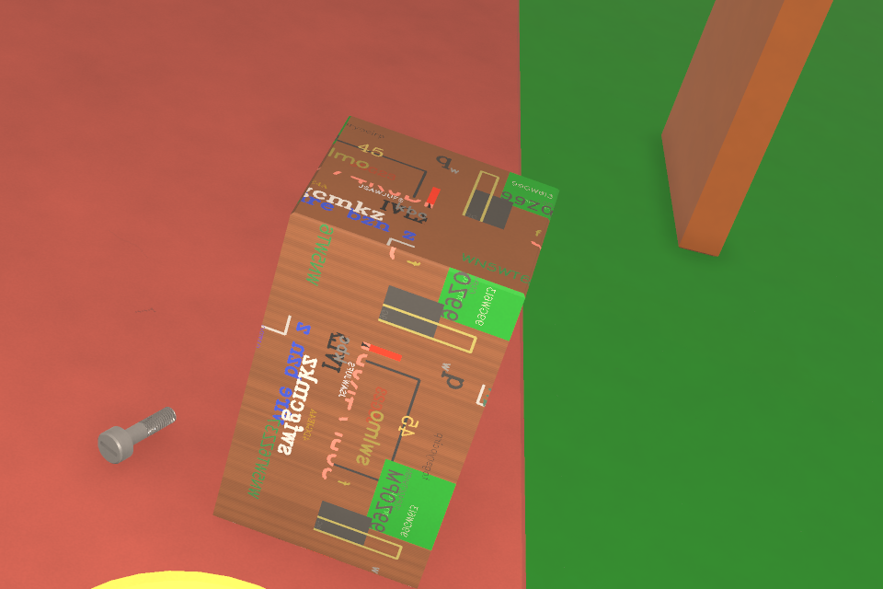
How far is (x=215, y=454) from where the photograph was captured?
55.2 cm

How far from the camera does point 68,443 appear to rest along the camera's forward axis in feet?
1.762

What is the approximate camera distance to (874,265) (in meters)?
2.536

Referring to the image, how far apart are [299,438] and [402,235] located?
7.9cm

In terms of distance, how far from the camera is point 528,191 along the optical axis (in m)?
0.504

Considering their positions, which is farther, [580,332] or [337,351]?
[580,332]

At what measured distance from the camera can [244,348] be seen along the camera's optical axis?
601 millimetres

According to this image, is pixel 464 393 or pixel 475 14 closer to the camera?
pixel 464 393

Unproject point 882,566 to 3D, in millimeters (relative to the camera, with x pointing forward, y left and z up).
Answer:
(1949, -530, -326)

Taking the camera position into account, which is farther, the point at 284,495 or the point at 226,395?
the point at 226,395

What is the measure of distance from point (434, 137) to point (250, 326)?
188 millimetres

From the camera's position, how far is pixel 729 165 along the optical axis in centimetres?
233.1

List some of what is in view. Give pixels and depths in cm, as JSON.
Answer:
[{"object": "bolt", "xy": [124, 440], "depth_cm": 53.0}]

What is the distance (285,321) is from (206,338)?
0.418ft

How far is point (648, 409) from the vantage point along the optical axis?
207.5 cm

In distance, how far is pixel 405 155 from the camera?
0.501 m

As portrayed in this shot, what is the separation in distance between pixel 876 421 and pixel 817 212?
53.1 centimetres

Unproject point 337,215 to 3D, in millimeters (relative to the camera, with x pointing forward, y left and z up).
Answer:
(464, 30, 22)
